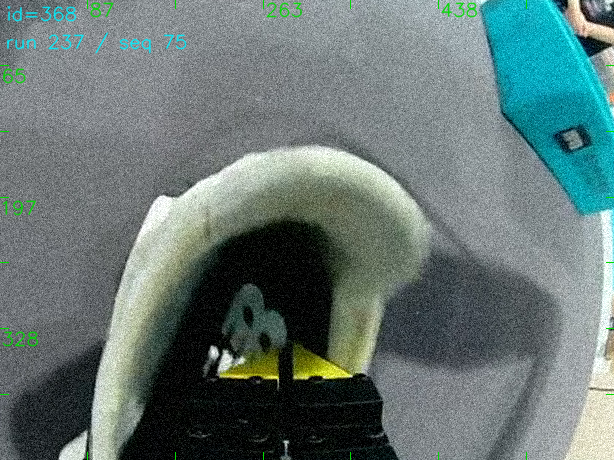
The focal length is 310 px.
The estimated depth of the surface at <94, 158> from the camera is 0.138 m.
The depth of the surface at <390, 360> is 0.199 m.
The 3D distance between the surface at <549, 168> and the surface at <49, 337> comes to 0.619 m.
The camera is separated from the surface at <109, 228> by 0.138 m.
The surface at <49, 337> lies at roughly 0.113 m from the camera.
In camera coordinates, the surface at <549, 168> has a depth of 0.388 m.
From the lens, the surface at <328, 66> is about 0.214 m away.
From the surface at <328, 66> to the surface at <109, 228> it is 0.187 m.
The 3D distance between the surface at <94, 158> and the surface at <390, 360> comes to 0.226 m.
